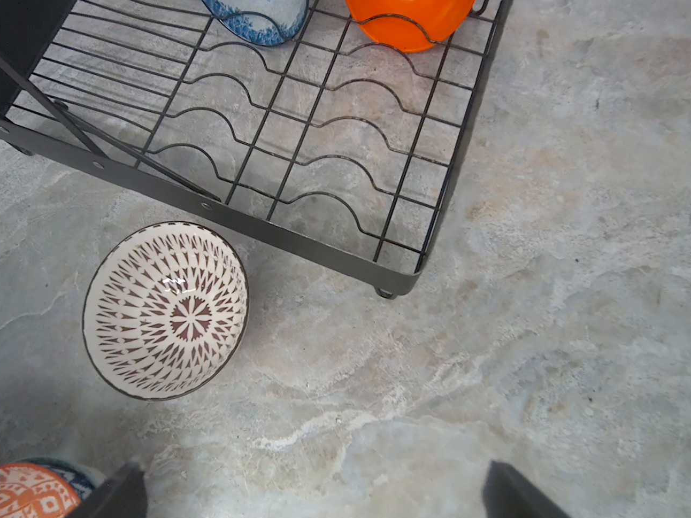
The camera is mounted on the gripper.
Along where the gripper points, the separation between its tips and the lattice bowl at (166, 309) is 18 cm.
With the gripper as reference, the lattice bowl at (166, 309) sits to the left.
